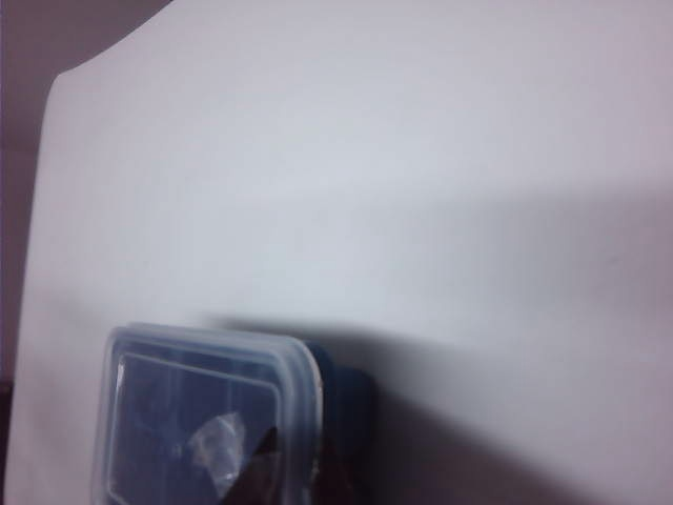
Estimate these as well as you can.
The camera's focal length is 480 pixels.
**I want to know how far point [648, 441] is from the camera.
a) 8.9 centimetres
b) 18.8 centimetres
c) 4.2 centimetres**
a

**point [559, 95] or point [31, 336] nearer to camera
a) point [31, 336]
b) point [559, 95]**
b

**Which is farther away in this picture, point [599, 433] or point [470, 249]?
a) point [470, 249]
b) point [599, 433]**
a

